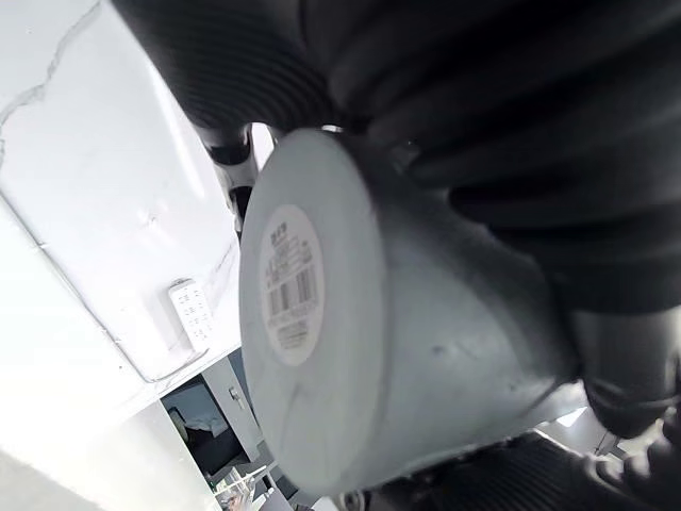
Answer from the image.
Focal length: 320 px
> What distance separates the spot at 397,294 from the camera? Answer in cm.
Somewhere near 6.5 cm.
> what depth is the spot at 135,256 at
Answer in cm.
Looks like 64.0 cm.
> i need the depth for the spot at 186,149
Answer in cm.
About 61.0 cm from the camera.
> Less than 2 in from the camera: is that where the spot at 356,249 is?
no
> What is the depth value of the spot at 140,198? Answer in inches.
23.6 in, roughly.
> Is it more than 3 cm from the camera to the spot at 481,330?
yes
